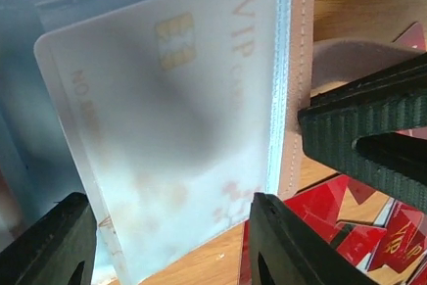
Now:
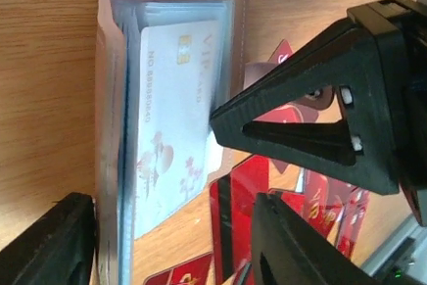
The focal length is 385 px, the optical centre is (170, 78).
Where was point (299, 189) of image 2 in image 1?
[380, 221]
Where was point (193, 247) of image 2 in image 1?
[210, 283]
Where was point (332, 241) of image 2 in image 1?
[408, 274]
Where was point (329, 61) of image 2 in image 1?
out of view
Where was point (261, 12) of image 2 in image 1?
out of view
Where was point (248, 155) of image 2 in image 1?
[314, 181]
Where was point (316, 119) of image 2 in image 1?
out of view
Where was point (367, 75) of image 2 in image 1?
out of view
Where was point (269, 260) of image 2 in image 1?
on the gripper
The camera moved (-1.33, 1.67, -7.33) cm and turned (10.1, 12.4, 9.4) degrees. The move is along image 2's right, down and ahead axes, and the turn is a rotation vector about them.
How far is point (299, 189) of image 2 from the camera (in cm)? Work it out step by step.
In image 1: (380, 221)
Lens distortion: small
Corrected for the turn = (380, 221) rotated by (-10.1, -12.4, -9.4) degrees = (318, 256)
Shift in y = 256 - 189 = 67 px
Pixels from centre = 256 - 78 = 178 px
Depth = (focal length * move down - pixels from centre * move ahead) / shift = (385 * 1.67 - 178 * (-7.33)) / 67 = (642.95 - (-1304.74)) / 67 = 1947.69 / 67 = 29.1 cm
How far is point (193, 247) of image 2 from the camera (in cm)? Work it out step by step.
In image 1: (210, 283)
Lens distortion: small
Corrected for the turn = (210, 283) rotated by (-10.1, -12.4, -9.4) degrees = (169, 374)
Shift in y = 374 - 247 = 127 px
Pixels from centre = 374 - 78 = 296 px
Depth = (focal length * move down - pixels from centre * move ahead) / shift = (385 * 1.67 - 296 * (-7.33)) / 127 = (642.95 - (-2169.68)) / 127 = 2812.63 / 127 = 22.1 cm
